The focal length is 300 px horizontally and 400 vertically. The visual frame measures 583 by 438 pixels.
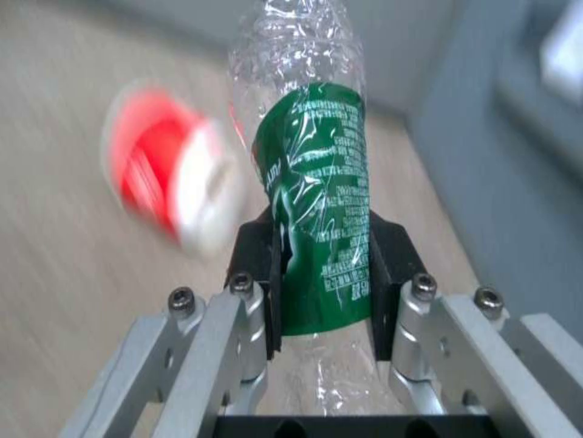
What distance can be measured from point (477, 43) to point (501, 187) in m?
0.233

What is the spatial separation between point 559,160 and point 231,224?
0.415 meters

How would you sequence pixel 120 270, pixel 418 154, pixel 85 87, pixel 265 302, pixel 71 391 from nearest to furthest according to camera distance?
1. pixel 265 302
2. pixel 71 391
3. pixel 120 270
4. pixel 85 87
5. pixel 418 154

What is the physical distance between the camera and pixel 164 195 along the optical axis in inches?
11.96

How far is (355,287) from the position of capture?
0.103 metres

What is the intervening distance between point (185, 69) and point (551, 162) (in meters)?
0.649

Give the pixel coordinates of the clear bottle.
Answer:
(310, 201)

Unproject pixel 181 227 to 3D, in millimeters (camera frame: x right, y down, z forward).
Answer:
(-113, 9, 306)

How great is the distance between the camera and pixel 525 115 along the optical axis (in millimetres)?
417

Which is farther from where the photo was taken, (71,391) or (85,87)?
(85,87)

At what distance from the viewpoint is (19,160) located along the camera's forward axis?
1.165 feet

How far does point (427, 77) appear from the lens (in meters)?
0.704

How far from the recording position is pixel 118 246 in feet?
1.050

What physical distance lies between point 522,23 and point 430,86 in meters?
0.225

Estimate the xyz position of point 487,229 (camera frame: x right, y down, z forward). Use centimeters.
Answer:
(31.3, 1.7, 46.5)

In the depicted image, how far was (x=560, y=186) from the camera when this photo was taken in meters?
0.366

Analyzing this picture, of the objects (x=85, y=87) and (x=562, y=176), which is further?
(x=85, y=87)

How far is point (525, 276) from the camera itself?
0.394m
